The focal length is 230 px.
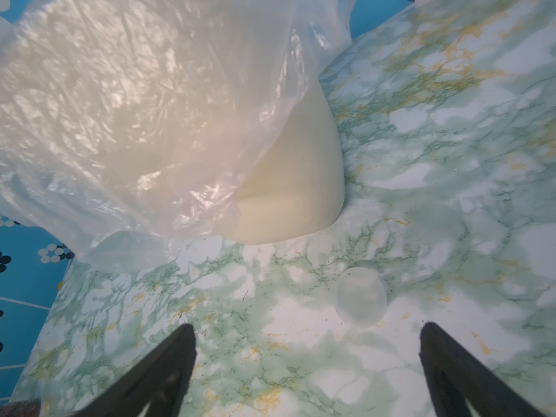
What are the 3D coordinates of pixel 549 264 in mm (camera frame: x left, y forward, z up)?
(-231, 175, -45)

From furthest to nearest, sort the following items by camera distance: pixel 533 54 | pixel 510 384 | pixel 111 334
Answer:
pixel 111 334 > pixel 533 54 > pixel 510 384

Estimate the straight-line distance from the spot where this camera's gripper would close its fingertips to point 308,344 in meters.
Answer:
0.181

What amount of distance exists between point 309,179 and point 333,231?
0.314 feet

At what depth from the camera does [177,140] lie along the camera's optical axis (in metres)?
0.115

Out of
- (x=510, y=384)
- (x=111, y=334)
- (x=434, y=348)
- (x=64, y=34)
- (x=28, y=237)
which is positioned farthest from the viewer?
(x=28, y=237)

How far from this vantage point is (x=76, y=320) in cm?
49.8

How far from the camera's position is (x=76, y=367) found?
0.439 m

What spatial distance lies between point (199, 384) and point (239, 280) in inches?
4.74

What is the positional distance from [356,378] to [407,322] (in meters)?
0.070

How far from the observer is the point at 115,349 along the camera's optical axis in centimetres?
40.5

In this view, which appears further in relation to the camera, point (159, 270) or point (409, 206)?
point (159, 270)

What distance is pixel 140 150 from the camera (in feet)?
0.384

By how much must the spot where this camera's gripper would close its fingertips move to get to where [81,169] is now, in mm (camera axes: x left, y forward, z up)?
(103, 25, 66)

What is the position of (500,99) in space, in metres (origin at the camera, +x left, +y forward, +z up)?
(-0.263, 0.246, 0.120)

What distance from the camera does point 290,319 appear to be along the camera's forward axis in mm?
273

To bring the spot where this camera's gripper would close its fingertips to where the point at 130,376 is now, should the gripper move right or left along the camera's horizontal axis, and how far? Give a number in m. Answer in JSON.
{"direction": "left", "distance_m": 0.056}

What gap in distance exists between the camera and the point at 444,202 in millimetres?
235

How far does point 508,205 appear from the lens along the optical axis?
0.671 feet

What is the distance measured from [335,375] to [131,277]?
0.401m

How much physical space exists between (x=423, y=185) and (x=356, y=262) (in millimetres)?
113

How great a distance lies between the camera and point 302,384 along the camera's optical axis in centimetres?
24.0

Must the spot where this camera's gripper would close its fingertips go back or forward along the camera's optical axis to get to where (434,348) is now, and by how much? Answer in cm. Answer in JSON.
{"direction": "back", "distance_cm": 2.1}

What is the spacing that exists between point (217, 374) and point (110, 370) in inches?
8.35

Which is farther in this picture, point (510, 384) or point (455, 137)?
point (455, 137)

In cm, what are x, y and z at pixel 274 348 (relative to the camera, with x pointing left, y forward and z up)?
(0.1, 27.0, -14.8)
